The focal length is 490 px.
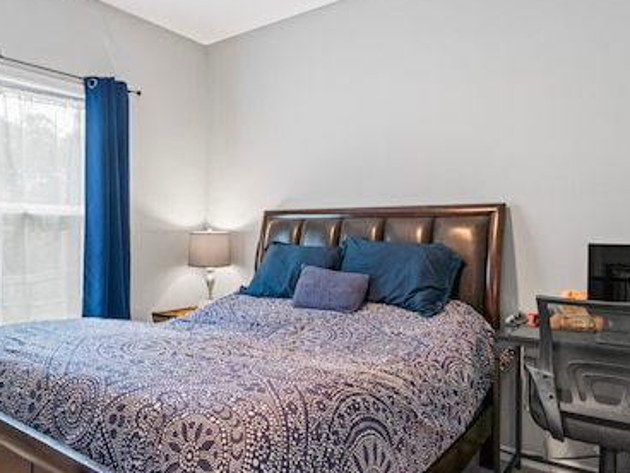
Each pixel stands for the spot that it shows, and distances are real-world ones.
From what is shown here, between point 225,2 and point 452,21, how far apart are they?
160 centimetres

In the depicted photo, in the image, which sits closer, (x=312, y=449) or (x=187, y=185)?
(x=312, y=449)

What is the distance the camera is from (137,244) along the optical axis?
3797 mm

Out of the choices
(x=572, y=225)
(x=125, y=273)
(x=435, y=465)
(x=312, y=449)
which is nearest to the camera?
(x=312, y=449)

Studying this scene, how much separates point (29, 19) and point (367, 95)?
2.33 meters

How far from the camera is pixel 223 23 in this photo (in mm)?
3949

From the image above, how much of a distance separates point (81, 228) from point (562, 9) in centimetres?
332

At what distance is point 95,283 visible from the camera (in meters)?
3.33

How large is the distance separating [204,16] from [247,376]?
3.21 m

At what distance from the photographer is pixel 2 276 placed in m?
2.94

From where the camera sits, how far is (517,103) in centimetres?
305

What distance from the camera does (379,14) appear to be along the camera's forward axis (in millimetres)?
3508

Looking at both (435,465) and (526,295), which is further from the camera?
(526,295)

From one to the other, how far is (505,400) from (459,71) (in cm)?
202

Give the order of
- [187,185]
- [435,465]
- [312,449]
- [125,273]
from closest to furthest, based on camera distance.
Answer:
[312,449] < [435,465] < [125,273] < [187,185]

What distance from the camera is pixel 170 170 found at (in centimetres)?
407

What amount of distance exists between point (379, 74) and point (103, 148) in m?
2.02

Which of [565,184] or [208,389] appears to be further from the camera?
[565,184]

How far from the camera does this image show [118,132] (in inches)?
137

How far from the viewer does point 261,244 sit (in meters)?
3.90

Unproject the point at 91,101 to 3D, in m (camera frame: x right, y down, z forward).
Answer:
(-1.60, -0.96, 3.33)

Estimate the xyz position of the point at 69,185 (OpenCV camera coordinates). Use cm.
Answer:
(-176, -36, 332)

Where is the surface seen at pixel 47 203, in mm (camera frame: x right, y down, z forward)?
(-1852, -229, 3188)
